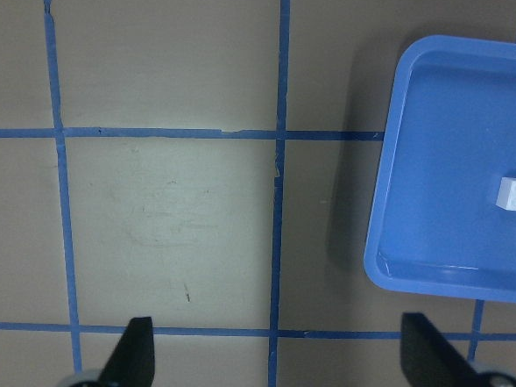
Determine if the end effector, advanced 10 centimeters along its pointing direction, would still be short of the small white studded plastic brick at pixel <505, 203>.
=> yes
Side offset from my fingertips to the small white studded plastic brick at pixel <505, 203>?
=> 27.0 centimeters to the right
